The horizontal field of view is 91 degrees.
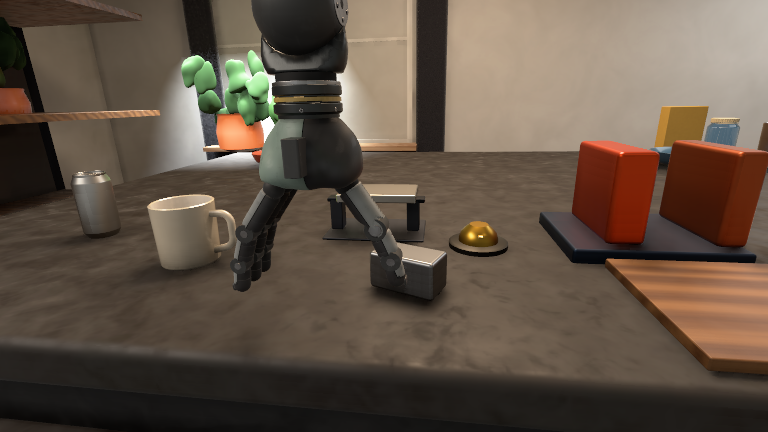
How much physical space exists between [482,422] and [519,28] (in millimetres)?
2629

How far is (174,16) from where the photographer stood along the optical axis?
270.7 centimetres

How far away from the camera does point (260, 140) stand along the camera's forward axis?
246.3 cm

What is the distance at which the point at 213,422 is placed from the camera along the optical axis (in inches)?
17.63

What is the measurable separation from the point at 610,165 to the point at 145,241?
783 mm

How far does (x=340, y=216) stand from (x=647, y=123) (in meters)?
2.622

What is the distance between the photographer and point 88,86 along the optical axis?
2.820 m

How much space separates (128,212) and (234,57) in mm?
2230

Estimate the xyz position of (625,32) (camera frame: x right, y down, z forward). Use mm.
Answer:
(1506, -1144, 2363)

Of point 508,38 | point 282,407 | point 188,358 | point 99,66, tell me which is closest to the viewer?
point 188,358

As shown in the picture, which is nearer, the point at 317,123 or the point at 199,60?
the point at 317,123

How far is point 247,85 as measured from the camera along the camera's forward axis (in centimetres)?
225.1

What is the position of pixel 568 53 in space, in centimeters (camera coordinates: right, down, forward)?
(118.7, -104.6, 243.9)

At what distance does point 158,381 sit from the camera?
0.387 meters

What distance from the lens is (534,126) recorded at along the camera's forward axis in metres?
2.595

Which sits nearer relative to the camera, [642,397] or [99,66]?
[642,397]

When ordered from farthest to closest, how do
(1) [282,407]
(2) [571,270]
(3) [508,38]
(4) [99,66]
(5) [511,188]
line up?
(4) [99,66] → (3) [508,38] → (5) [511,188] → (2) [571,270] → (1) [282,407]

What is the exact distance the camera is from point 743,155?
1.659ft

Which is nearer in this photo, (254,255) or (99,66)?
(254,255)

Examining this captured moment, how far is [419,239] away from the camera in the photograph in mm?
652

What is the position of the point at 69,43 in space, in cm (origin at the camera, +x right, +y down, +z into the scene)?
(-221.5, -121.5, 266.9)

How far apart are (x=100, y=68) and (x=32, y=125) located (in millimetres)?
871

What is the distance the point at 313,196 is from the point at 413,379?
0.704 meters
